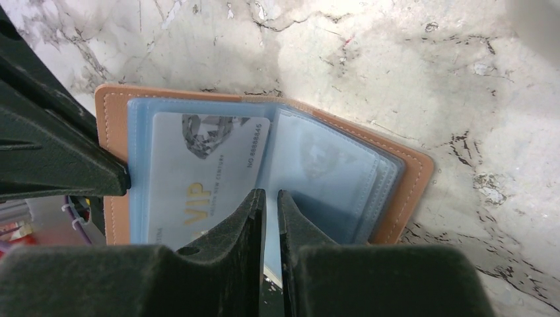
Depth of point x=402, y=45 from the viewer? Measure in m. roughly 0.111 m
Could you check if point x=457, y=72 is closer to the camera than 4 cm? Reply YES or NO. NO
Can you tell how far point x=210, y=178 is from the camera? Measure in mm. roughly 141 mm
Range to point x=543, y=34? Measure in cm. roughly 8.8 cm
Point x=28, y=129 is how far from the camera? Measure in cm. roughly 11.1 cm
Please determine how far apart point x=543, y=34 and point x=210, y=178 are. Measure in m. roughly 0.136 m
